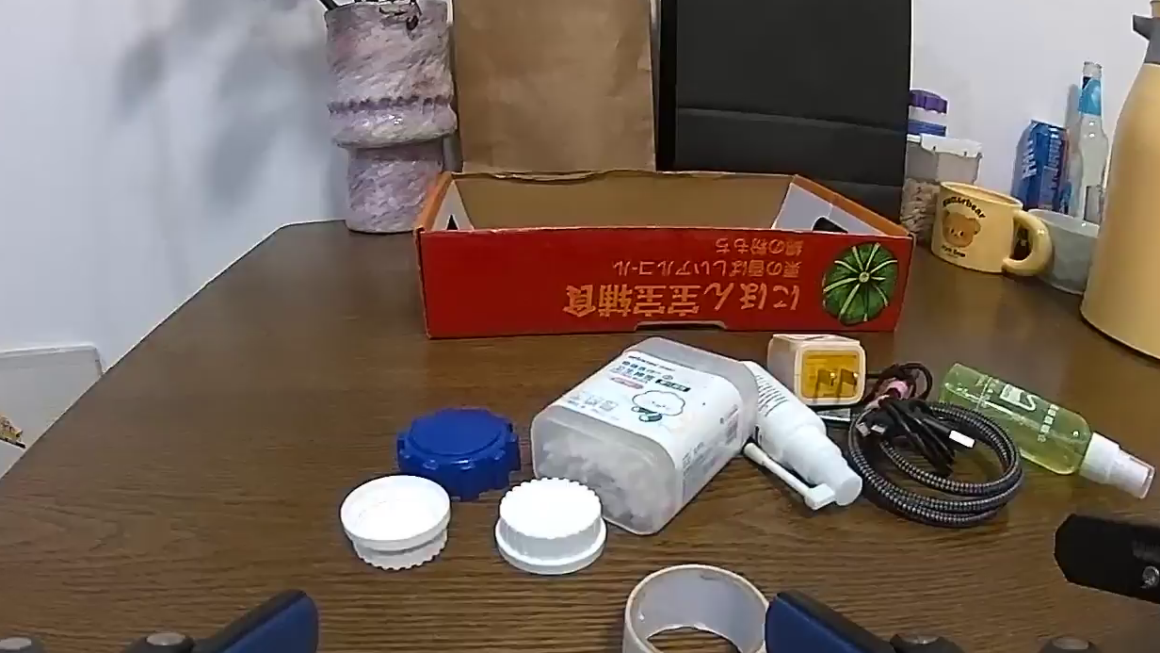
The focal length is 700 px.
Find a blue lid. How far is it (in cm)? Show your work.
Location: (465, 450)
Edge pixels: (396, 454), (519, 454)
Apparent span = 519 - 396 = 123 px
Physical span: about 5.2 cm
Distance from the camera = focal length * physical span / apparent span = 700 * 5.2 / 123 = 29.6 cm
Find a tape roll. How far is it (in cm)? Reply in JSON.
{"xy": [690, 595], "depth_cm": 21.5}
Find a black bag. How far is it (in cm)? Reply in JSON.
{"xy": [784, 38], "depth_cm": 59.0}
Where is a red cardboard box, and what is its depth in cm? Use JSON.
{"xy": [586, 251], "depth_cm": 41.0}
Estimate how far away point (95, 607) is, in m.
0.225
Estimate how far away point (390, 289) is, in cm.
52.9
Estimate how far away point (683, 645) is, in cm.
21.3
